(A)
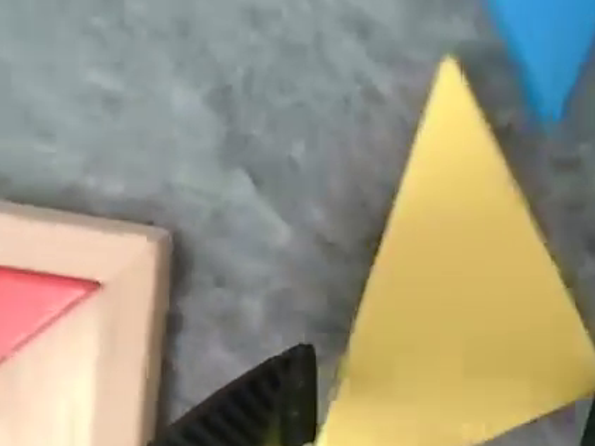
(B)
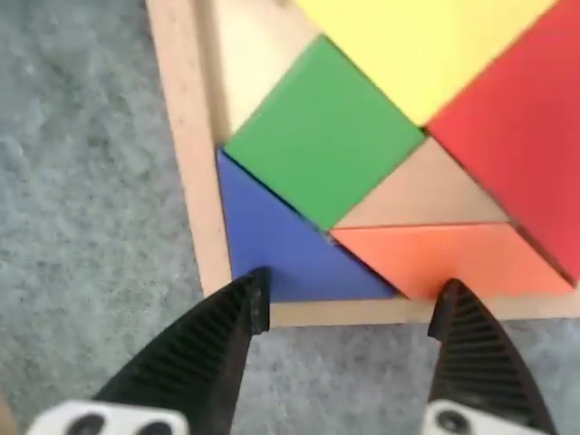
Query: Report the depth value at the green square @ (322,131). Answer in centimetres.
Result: It's 10.1 cm away.
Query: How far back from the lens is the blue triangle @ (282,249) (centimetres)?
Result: It's about 11.8 cm away.
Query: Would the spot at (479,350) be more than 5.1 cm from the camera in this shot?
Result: Yes.
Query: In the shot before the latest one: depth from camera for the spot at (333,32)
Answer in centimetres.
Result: It's about 12.9 cm away.
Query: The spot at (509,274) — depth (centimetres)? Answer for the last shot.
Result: Its depth is about 11.9 cm.
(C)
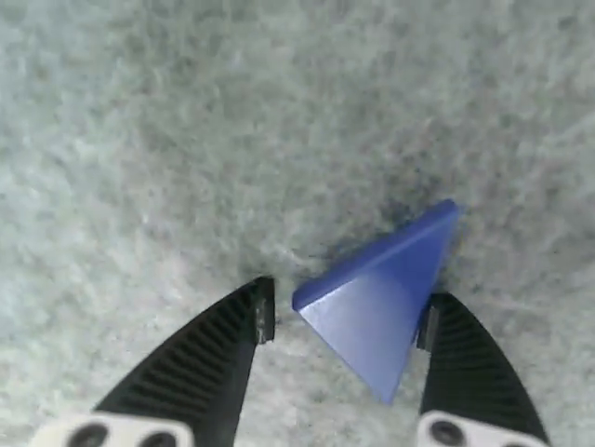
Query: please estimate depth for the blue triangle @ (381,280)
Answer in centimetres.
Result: Estimated at 10.6 cm.
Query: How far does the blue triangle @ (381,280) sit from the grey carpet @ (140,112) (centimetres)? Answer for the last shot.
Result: I get 7.1 cm.
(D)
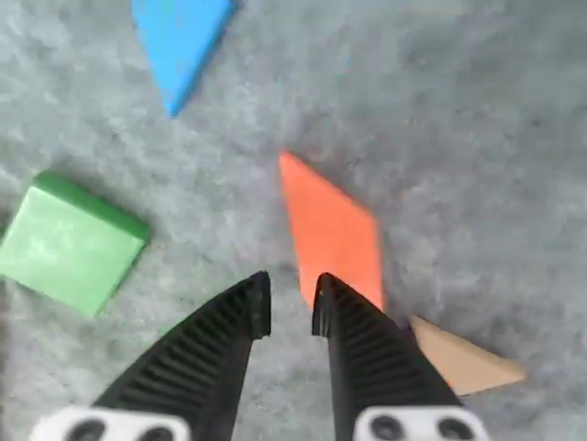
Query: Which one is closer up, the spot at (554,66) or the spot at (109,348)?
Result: That's the spot at (554,66).
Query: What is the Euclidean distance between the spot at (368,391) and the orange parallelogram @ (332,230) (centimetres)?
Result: That's roughly 5.7 cm.
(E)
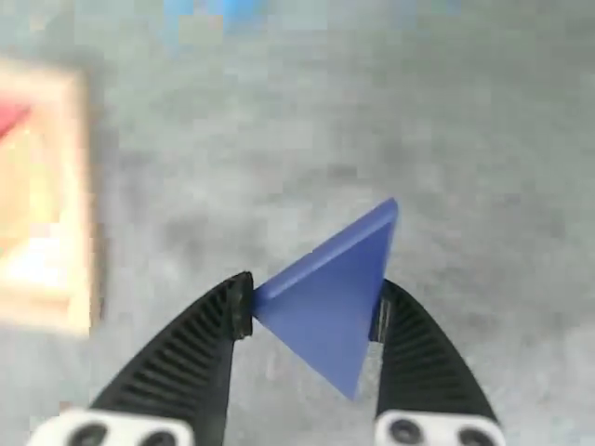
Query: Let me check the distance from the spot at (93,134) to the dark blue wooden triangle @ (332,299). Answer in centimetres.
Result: I get 11.3 cm.
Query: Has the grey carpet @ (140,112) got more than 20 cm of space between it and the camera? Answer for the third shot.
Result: No.
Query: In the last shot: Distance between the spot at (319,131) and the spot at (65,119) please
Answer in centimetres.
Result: 9.6 cm or so.
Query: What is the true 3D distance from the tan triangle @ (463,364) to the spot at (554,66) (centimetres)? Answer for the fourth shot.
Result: It's about 9.9 cm.
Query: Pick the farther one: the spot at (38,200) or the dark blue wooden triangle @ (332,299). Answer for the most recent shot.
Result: It's the spot at (38,200).
